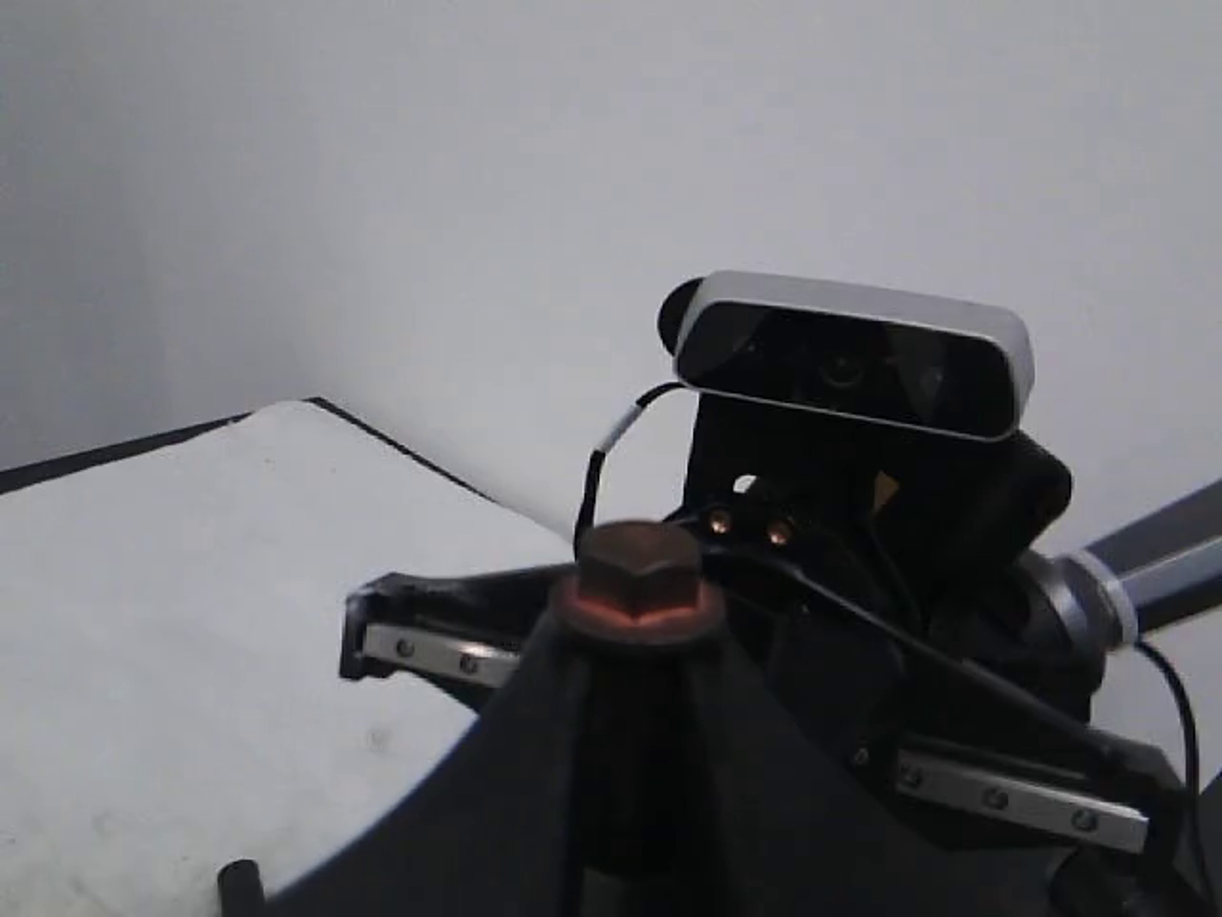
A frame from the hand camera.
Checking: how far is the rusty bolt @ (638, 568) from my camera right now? 101 millimeters
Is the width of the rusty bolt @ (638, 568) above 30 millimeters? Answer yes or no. no
